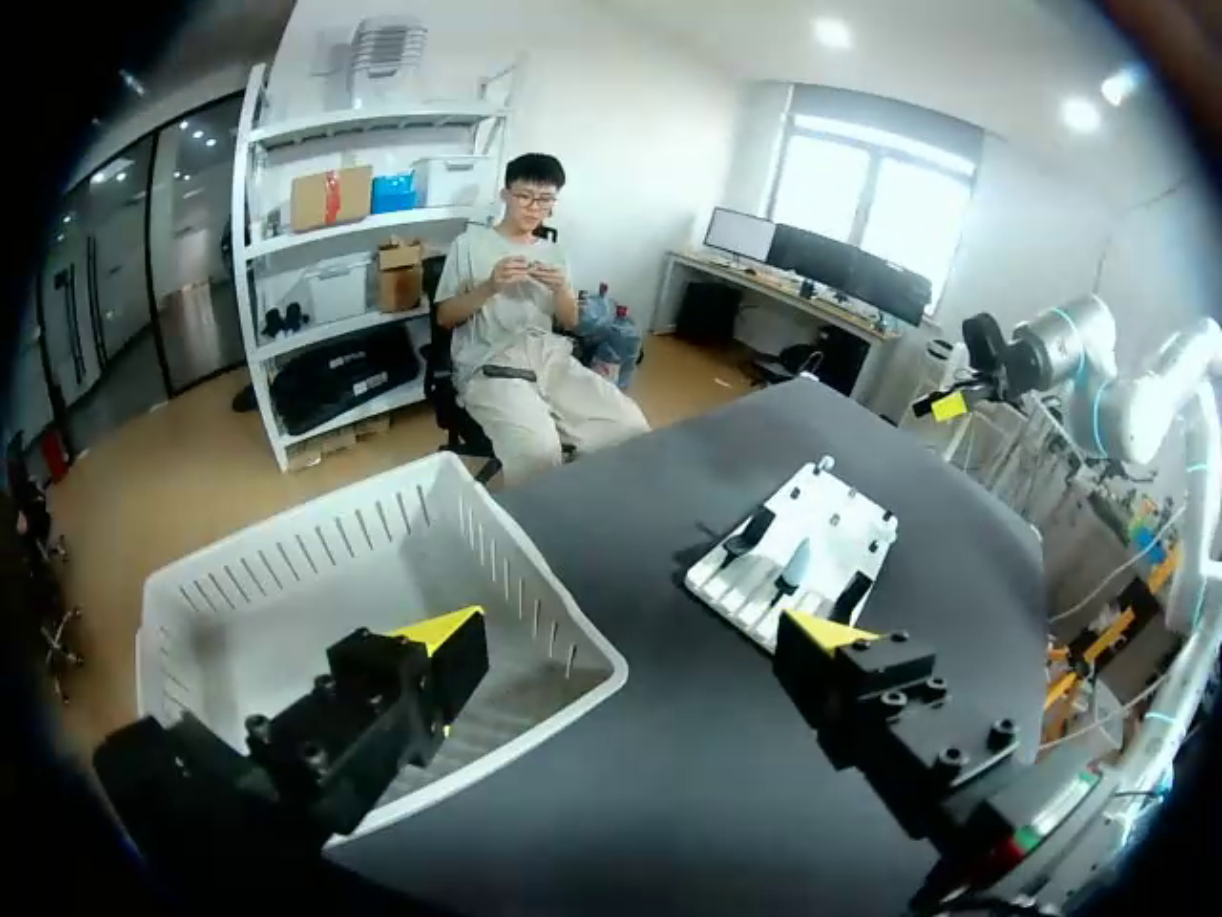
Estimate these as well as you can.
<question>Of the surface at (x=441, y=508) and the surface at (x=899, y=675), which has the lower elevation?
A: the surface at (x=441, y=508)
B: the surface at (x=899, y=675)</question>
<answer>A</answer>
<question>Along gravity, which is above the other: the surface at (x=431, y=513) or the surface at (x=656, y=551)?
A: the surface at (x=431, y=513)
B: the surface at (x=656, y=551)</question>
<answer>A</answer>
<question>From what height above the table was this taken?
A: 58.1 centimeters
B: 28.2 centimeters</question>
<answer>B</answer>
